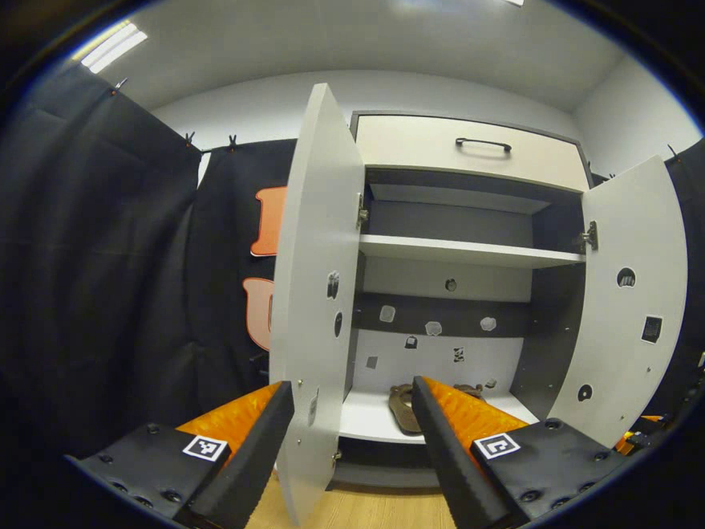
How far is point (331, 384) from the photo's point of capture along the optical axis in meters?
0.35

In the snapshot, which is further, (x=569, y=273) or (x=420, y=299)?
(x=420, y=299)

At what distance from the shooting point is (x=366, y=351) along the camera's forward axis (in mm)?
735

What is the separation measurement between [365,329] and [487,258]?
0.42 metres

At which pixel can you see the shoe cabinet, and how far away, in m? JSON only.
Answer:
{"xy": [472, 246], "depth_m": 0.452}

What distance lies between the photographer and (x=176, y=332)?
818 mm

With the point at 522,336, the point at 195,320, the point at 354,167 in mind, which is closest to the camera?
the point at 354,167

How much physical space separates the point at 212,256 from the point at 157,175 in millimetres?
479

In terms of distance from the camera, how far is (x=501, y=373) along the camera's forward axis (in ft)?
2.09

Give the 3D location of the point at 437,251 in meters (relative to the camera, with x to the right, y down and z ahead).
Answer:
(0.178, -0.031, 0.515)

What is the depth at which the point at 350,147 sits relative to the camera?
33.7 centimetres

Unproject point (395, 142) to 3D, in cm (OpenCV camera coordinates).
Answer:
(8.5, -27.6, 45.4)

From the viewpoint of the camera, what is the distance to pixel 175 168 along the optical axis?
862 mm

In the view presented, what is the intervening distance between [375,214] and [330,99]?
1.730 feet

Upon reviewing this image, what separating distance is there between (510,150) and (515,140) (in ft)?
0.12

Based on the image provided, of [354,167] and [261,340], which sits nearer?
[354,167]

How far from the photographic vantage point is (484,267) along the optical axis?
27.32 inches

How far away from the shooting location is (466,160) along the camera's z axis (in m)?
0.42
